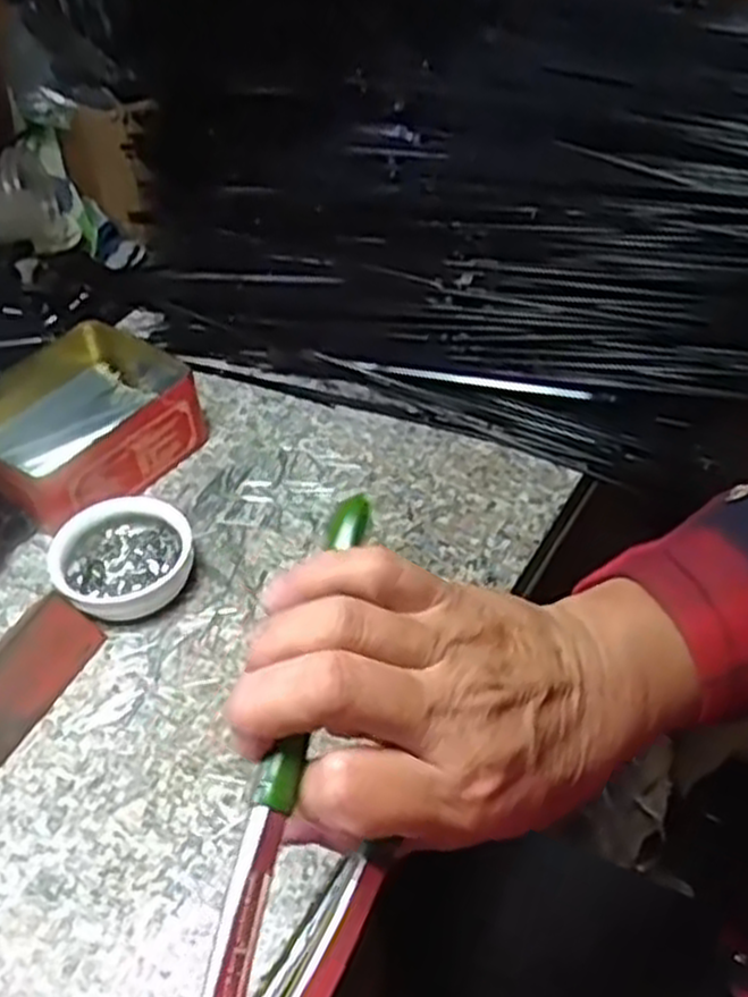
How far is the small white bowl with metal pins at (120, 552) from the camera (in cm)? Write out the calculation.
Edges: (47, 559), (194, 559)
Physical size ≈ 7.7 cm
Apparent size = 194 − 47 = 147 px
Focal length ≈ 900 px
Depth = focal length × physical size / apparent size = 900 × 7.7 / 147 = 47.1 cm
